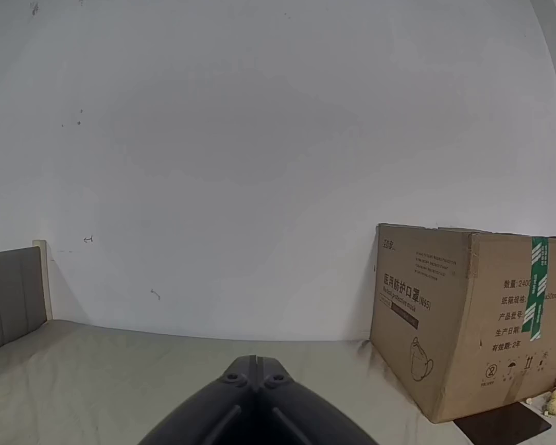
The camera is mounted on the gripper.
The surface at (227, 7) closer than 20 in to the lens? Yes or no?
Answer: no
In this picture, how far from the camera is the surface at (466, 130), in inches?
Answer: around 46.7 in
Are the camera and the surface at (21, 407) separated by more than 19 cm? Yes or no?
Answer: yes
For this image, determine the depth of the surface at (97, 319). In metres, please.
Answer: around 1.128 m
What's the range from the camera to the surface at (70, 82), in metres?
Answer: around 1.104 m
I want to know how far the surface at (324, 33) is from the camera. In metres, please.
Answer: around 1.156 m
